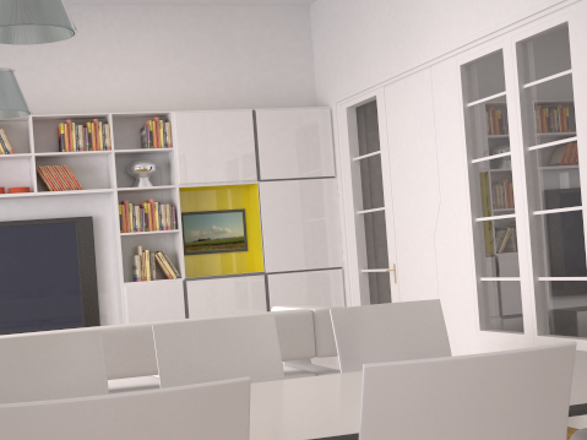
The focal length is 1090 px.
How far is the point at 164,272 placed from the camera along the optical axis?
9570mm

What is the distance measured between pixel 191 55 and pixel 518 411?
8.13 m

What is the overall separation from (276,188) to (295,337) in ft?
13.5

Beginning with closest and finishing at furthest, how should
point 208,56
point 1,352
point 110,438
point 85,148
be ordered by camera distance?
point 110,438
point 1,352
point 85,148
point 208,56

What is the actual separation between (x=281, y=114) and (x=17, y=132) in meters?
2.31

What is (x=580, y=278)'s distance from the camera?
6347mm

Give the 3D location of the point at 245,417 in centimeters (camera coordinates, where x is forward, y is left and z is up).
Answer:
(203, 9, -37)

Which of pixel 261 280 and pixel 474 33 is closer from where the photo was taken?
pixel 474 33

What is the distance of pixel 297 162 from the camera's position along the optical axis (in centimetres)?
984

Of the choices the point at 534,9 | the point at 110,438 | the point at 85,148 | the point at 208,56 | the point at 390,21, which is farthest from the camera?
the point at 208,56

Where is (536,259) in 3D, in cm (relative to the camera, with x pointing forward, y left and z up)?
(679, -152, -25)

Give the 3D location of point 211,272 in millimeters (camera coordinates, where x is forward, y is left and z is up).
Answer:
(9843, 744, -479)

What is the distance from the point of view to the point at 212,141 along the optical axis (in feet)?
31.5

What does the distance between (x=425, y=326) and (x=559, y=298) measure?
250cm

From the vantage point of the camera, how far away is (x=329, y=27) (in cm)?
992

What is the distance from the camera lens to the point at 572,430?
6336mm

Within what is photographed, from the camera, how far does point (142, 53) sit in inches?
388

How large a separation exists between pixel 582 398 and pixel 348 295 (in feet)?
23.2

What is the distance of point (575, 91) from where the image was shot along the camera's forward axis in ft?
20.4

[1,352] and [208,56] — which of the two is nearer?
[1,352]

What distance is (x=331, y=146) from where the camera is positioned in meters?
9.95

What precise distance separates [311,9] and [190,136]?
1.83 meters

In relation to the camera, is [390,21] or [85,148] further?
[85,148]
